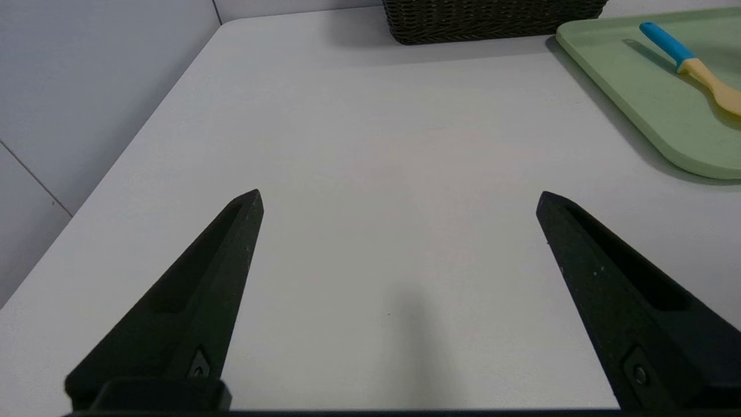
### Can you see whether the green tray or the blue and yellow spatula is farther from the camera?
the blue and yellow spatula

